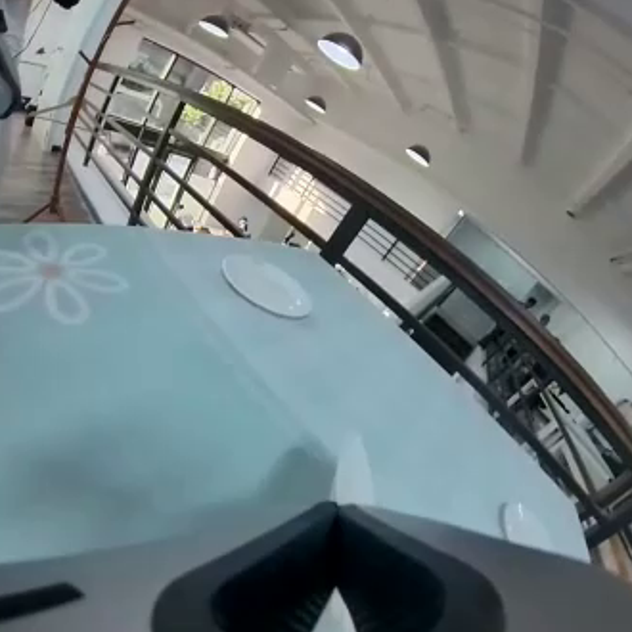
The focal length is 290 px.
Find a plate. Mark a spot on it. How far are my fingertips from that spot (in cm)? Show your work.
Where the fingertips would meet: pixel (318, 494), depth ≈ 10.7 cm
Plate: pixel (270, 288), depth ≈ 44.5 cm
Forward = object depth − fingertip depth = 44.5 − 10.7 = 33.8 cm
Right of the fingertips ≈ -9.7 cm
Down from the fingertips ≈ -16.4 cm
Distance = √(forward² + right² + down²) = √(33.8² + (-9.7)² + (-16.4)²) = 38.8 cm
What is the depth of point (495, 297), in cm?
68.9
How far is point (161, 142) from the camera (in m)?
1.220
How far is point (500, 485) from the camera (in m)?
0.435
